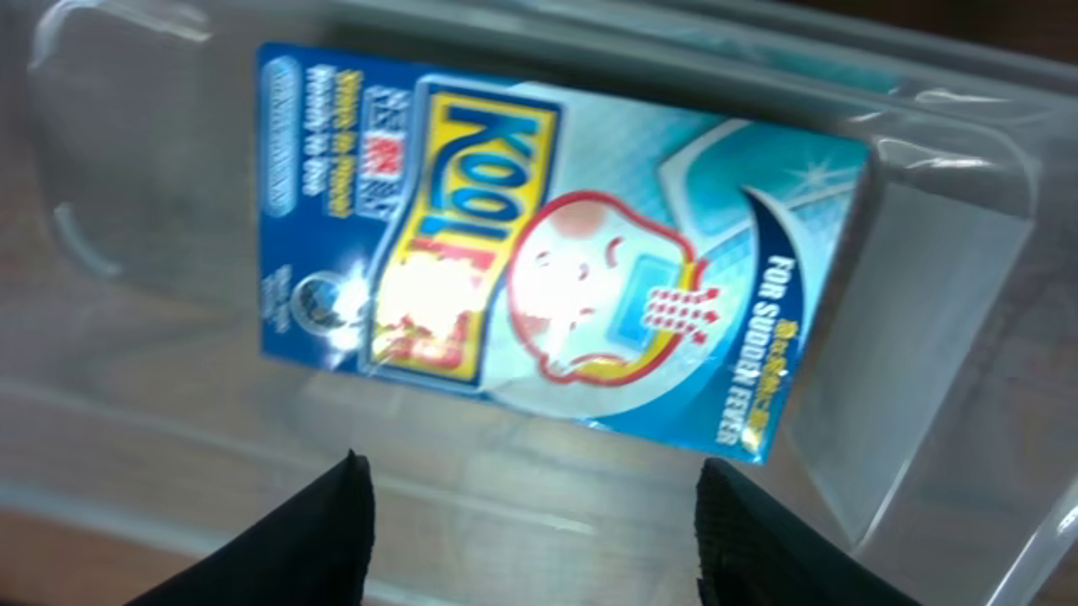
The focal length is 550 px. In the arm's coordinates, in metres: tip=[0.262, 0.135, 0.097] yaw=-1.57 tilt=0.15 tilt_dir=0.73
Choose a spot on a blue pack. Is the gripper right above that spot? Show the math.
Blue pack: pixel (548, 246)
Going straight down, the gripper lands at: (566, 303)
Gap right in the picture ≈ -0.005 m
Gap up in the picture ≈ 0.028 m
Picture right, in the arm's axes = (cos(yaw), sin(yaw)) = (cos(-1.57), sin(-1.57)) = (0.001, -1.000)
Picture up, in the arm's axes = (-sin(yaw), cos(yaw)) = (1.000, 0.001)
Move = gap right * picture right + gap up * picture up = -0.005 * (0.001, -1.000) + 0.028 * (1.000, 0.001) = (0.028, 0.005) m
Target = tip + move = (0.262, 0.135) + (0.028, 0.005) = (0.290, 0.140) m
Length of the move = sqrt(0.028^2 + 0.005^2) = 0.028 m
Lined up (within 0.02 m)? 0.028 >= 0.02, so no
